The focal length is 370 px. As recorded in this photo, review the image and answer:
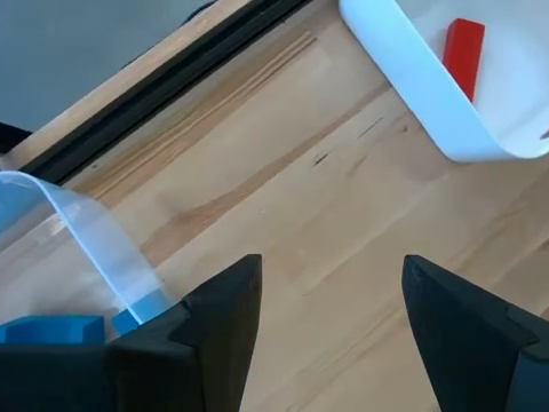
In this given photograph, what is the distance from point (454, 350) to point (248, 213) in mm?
229

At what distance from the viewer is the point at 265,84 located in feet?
0.980

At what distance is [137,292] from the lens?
0.254 meters

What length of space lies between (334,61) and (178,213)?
17.4 cm

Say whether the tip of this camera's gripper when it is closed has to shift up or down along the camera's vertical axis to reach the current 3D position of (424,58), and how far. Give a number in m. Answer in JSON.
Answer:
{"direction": "up", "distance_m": 0.112}

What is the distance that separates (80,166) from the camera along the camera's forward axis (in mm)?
296

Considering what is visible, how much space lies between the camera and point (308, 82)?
29.8 centimetres

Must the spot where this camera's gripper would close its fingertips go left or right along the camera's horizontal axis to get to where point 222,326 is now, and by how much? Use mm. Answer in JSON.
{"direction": "left", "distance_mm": 29}

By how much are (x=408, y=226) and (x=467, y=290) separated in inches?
8.73

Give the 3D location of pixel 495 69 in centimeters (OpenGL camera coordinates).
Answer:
(18.3, 11.3, -29.2)

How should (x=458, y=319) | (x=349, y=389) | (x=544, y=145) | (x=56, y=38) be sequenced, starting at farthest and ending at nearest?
(x=56, y=38), (x=349, y=389), (x=544, y=145), (x=458, y=319)

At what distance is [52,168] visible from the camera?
0.285 meters

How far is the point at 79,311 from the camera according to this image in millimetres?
295

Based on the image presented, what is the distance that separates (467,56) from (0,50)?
1.311m

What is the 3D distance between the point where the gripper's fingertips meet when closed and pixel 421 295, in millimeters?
26

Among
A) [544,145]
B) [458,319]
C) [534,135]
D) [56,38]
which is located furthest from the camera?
[56,38]

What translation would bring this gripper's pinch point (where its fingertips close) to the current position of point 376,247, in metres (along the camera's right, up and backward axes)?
(0.063, -0.013, -0.182)

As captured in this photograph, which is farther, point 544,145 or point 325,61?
point 325,61

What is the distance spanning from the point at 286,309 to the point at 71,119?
0.719 ft

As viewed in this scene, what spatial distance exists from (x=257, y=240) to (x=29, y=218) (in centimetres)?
17.5

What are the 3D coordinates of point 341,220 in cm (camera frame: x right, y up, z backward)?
(5.4, -1.1, -29.2)

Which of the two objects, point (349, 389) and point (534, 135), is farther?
point (349, 389)

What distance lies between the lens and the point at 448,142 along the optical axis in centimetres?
27.0

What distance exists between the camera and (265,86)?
0.299m

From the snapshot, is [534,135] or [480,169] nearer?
[534,135]

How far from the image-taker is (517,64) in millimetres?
291

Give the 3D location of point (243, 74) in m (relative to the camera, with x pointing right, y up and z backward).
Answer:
(-0.024, 0.105, -0.299)
